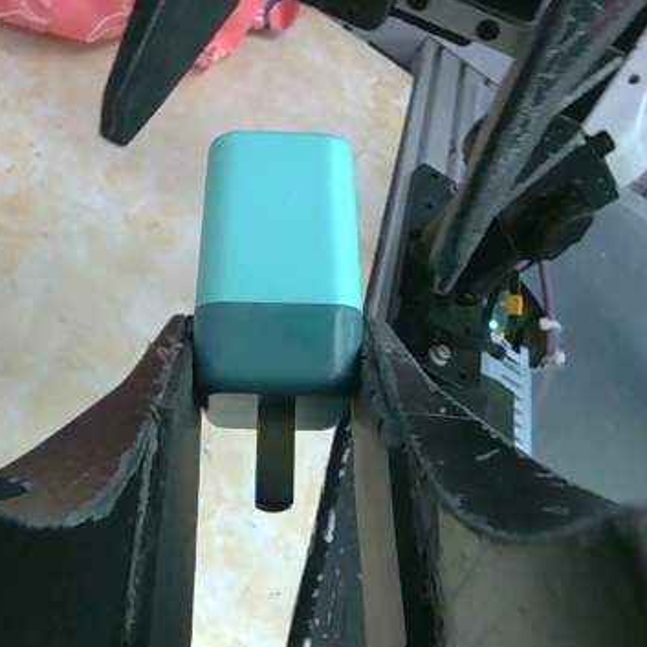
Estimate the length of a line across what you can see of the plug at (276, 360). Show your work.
Real size ~ 6.3 cm
Edge pixels: (272, 510), (284, 133)
Apparent size = sqrt((284 - 272)**2 + (510 - 133)**2) = 377 px
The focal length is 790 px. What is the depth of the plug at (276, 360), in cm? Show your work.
Distance from the camera = focal length * real size / apparent size = 790 * 6.3 / 377 = 13.2 cm
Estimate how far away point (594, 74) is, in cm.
16.6
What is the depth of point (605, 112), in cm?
44.3
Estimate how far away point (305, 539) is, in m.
0.383
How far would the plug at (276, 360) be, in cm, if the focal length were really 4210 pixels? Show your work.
Distance from the camera = focal length * real size / apparent size = 4210 * 6.3 / 377 = 70.4 cm
